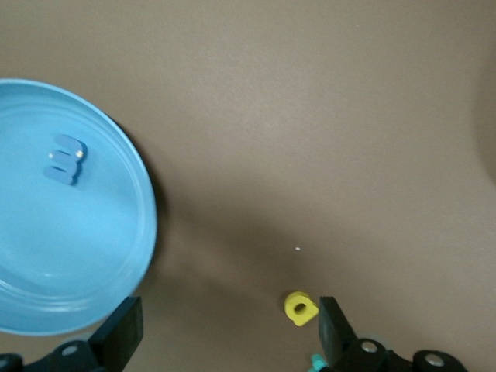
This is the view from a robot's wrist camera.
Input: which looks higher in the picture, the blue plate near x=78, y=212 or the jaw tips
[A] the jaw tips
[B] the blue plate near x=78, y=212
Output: B
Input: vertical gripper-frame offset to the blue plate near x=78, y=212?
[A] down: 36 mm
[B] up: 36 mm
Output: B
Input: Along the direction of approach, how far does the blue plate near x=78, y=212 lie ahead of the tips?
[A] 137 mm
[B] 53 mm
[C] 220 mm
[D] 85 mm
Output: D
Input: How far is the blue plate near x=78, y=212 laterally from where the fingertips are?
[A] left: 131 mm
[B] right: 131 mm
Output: A
